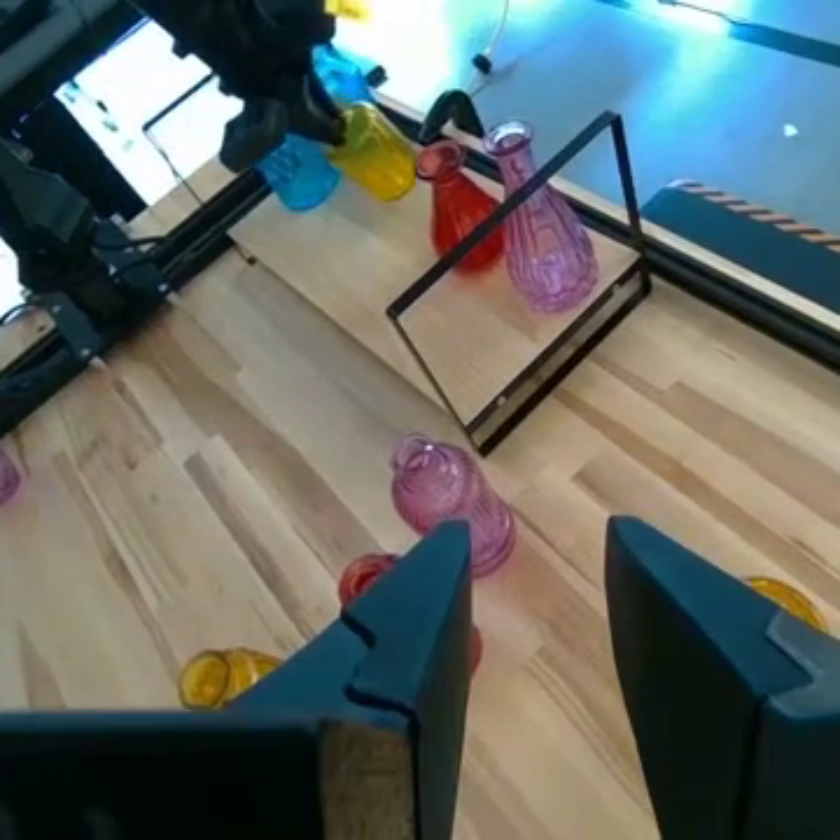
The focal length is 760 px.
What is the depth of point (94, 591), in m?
0.654
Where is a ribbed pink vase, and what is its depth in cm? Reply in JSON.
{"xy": [439, 488], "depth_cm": 47.5}
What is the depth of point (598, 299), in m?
0.591
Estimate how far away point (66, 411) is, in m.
0.795
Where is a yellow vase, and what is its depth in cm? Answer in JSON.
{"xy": [372, 155], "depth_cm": 65.6}
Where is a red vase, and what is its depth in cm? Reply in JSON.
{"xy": [449, 218], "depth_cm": 61.2}
